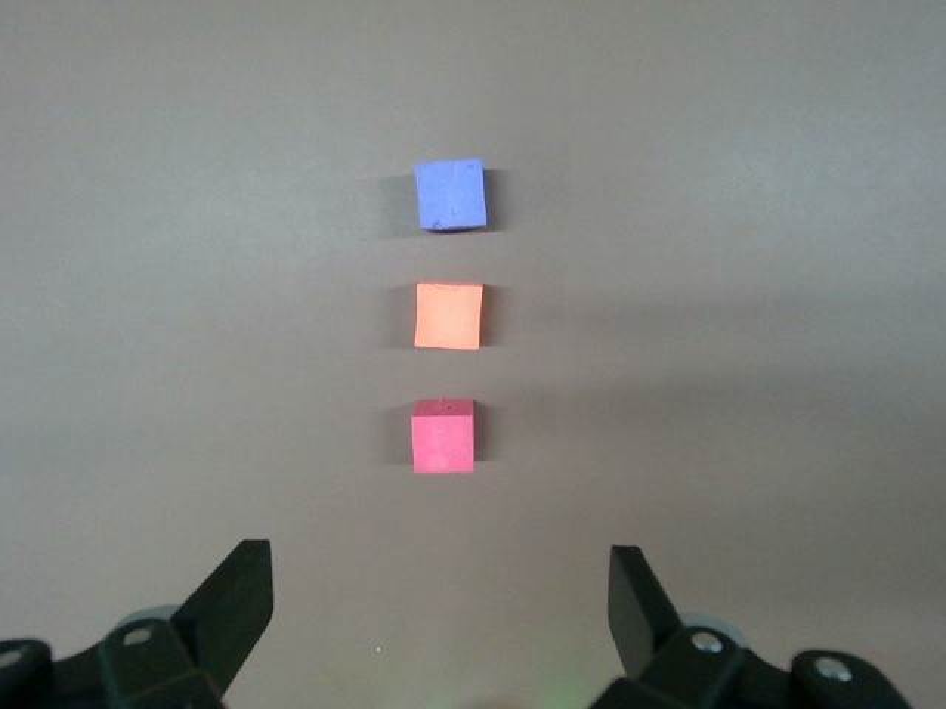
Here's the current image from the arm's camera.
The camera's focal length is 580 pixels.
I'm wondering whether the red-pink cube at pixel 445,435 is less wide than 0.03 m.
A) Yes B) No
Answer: B
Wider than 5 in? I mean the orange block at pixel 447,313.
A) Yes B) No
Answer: B
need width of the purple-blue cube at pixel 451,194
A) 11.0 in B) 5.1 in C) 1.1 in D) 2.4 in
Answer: D
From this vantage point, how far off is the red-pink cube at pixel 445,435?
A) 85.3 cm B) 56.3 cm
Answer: B
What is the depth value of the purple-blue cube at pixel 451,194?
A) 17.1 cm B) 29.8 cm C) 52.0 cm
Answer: C
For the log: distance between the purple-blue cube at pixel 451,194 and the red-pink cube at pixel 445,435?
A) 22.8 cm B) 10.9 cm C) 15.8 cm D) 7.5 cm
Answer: A
